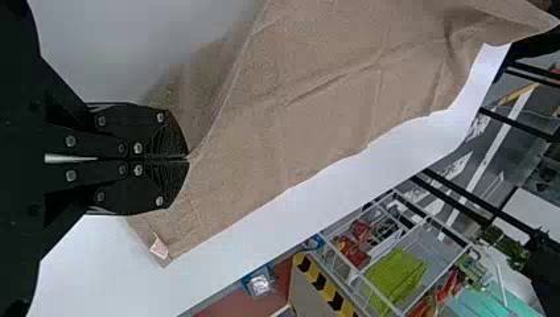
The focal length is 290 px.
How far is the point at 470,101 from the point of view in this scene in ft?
2.518

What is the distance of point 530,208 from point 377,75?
429.04 inches

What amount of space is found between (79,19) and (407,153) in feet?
2.174

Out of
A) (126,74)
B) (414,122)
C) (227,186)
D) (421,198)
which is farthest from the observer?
(421,198)

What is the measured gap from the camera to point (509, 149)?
5801 mm

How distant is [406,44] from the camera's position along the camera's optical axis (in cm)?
45.6

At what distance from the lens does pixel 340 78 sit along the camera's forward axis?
39.9cm

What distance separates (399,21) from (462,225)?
7399 millimetres

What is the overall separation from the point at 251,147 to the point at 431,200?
4.429m

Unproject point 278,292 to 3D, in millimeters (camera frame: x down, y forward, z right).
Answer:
(1239, 2616, -58)

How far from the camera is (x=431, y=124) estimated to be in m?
0.684

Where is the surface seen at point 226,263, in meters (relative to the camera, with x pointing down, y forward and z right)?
(0.173, 0.466, -0.094)

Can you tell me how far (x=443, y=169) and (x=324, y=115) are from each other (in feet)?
12.945

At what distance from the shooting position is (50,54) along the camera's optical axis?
0.203 metres

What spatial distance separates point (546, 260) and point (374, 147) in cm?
190.1

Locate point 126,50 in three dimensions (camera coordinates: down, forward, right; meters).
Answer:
(-0.085, 0.228, -0.127)

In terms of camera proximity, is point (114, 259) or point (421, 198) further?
point (421, 198)

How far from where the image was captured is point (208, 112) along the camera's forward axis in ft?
0.983

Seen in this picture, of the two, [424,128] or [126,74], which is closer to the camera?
[126,74]

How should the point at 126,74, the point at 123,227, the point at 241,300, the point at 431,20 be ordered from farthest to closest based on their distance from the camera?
the point at 241,300 > the point at 431,20 > the point at 123,227 > the point at 126,74

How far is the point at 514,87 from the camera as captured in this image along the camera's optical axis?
3772 mm

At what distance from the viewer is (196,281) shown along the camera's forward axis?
441 millimetres

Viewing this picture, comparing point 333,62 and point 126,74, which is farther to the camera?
point 333,62
